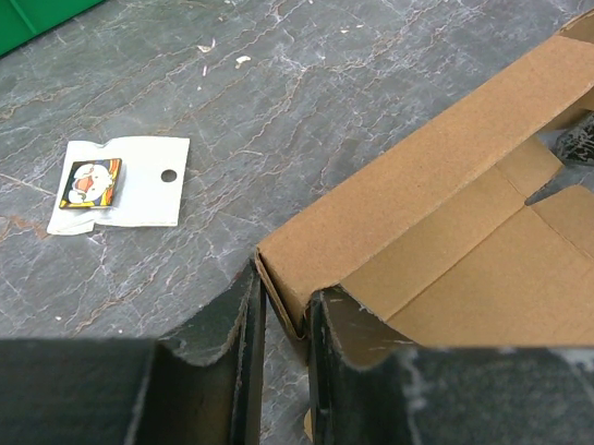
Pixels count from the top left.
- Right or left: which way would the small white card need to move to be horizontally centred in the frame?
- right
- The spot occupied by the small white card at x=152, y=173 is where the cardboard at x=431, y=236 needs to end up; what move in the camera's left/right, up/down and forward/back directions gets it there?
- left 13.3 cm; up 3.0 cm; forward 1.4 cm
- Is the small white card broader than 10 cm?
- no
